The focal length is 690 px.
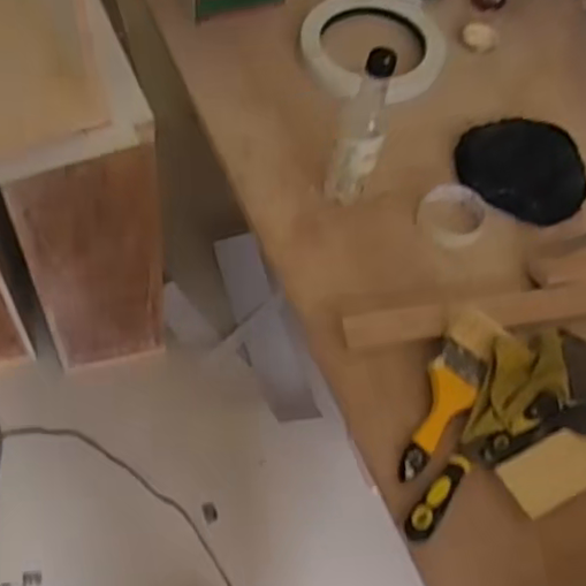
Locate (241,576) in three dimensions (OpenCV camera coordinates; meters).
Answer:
(-0.110, 0.590, 1.403)

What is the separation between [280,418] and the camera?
1559mm

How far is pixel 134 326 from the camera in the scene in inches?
57.54

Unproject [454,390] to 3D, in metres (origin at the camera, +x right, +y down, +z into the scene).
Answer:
(0.171, 0.108, 0.779)

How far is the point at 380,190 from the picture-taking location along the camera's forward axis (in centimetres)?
95.4

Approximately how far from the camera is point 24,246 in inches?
45.57

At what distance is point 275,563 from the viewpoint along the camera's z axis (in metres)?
1.42

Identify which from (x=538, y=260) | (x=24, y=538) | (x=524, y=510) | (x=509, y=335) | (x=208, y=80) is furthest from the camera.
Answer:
(x=24, y=538)

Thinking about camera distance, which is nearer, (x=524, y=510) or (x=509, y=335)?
(x=524, y=510)

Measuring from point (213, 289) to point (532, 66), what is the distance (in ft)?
2.95

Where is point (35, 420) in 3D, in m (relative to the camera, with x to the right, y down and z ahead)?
(-0.586, 0.290, 1.492)

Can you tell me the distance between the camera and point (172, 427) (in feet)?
5.09

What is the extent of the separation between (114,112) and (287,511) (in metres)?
0.91

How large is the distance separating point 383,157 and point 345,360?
0.33 m

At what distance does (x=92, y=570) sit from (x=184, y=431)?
1.187 feet

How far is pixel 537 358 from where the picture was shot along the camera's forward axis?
805 millimetres

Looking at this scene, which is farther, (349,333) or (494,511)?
(349,333)

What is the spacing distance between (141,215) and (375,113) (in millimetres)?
513

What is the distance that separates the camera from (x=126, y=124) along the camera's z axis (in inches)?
37.89

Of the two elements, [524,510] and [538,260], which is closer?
[524,510]

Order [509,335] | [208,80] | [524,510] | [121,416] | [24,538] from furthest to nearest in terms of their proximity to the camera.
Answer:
[121,416], [24,538], [208,80], [509,335], [524,510]

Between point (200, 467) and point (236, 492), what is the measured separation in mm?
97

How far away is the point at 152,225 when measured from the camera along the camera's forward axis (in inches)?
47.68
